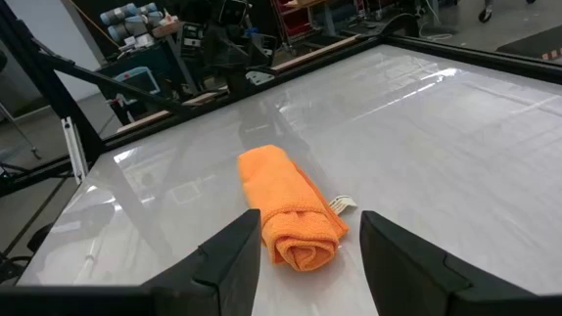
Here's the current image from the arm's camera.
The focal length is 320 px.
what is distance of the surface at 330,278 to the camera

10.5 inches

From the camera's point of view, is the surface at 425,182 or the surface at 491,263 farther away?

the surface at 425,182

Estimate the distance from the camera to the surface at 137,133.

29.1 inches

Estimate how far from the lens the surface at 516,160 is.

12.3 inches

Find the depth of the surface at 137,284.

13.1 inches

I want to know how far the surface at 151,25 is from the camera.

94.3 inches

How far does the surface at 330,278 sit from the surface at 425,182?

5.8 inches

